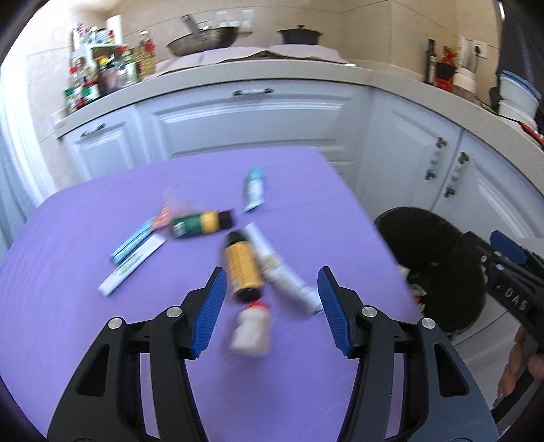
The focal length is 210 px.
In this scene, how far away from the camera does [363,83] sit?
1.783ft

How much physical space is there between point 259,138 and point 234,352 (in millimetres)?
651

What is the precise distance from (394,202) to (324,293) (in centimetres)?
62.2

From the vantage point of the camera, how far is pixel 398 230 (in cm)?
37.1

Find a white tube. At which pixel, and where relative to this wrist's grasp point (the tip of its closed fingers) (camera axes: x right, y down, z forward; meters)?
[282, 275], offset (0.007, 0.011, 0.038)

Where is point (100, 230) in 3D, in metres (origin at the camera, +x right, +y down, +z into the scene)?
(-0.253, 0.015, 0.230)

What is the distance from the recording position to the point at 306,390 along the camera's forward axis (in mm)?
110

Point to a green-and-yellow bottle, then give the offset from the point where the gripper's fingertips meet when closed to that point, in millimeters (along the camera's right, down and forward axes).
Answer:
(202, 223), offset (-74, -32, 81)

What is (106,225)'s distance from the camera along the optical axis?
9.31 inches

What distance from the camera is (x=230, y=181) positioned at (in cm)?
30.3

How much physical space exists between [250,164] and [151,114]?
0.477 meters

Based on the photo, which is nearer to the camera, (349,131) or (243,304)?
(243,304)

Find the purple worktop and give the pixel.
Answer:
(85,238)

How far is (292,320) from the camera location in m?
0.153

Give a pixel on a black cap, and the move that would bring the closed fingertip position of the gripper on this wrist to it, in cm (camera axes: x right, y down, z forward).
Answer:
[248, 294], offset (-2.0, 2.4, 2.5)

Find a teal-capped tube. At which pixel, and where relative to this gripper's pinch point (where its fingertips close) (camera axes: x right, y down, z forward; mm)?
(254,189), offset (-24, -74, 134)

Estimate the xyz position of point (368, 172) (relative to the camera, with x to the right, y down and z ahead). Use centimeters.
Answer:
(36.4, -18.2, 73.2)

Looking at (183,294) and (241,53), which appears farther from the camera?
(241,53)

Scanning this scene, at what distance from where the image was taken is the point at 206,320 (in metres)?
0.081

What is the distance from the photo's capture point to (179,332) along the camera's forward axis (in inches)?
2.61

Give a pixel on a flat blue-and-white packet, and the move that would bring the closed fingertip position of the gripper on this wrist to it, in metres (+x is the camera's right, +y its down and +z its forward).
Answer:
[131,243], offset (-0.164, -0.008, 0.070)

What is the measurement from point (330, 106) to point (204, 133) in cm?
43.0

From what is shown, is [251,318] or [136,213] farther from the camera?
[136,213]
